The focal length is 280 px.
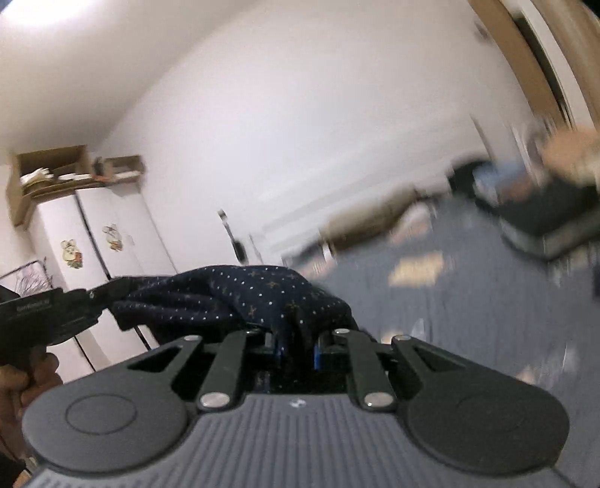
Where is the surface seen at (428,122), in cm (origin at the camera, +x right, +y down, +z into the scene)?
(86.4, -84.3, 154.5)

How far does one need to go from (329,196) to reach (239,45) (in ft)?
4.78

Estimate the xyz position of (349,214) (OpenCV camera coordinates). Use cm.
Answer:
(30.7, -21.9, 161.3)

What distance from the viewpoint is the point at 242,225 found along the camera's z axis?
224.1 cm

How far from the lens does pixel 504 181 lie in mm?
839

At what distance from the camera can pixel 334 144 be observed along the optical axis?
182.3cm

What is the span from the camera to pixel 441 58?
4.574ft

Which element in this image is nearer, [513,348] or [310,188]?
[513,348]

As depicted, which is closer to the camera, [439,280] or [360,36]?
[439,280]

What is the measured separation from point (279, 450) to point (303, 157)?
79.02 inches

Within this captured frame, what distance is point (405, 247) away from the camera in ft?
3.84

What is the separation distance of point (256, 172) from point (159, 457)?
2147mm

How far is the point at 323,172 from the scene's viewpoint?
6.096ft

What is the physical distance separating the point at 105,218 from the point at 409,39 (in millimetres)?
2789

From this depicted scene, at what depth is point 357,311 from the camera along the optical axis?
848 mm

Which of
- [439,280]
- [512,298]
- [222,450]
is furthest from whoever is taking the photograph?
[439,280]

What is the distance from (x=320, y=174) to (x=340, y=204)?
0.811 feet

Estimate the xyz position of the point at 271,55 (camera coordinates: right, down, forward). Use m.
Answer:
(-0.193, -1.494, 1.741)

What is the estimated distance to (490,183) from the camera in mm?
903

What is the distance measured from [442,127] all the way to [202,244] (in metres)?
2.16

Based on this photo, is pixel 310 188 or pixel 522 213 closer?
pixel 522 213

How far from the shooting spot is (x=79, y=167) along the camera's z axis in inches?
73.86

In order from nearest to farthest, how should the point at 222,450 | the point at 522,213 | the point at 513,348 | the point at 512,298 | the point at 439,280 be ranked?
the point at 222,450, the point at 513,348, the point at 512,298, the point at 522,213, the point at 439,280
